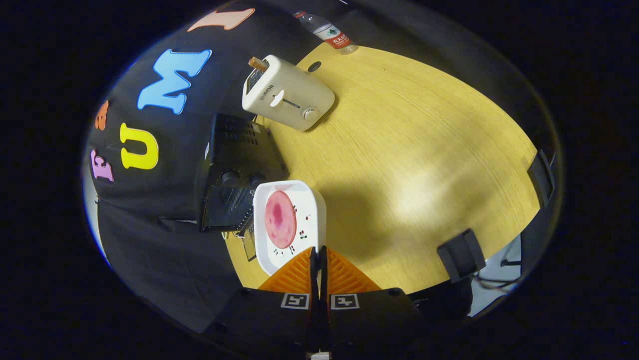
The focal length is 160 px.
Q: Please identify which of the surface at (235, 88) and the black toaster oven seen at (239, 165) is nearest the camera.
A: the black toaster oven seen at (239, 165)
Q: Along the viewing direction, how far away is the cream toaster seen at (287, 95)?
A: 245 millimeters
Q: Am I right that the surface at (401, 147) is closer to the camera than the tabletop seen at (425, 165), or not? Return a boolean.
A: false
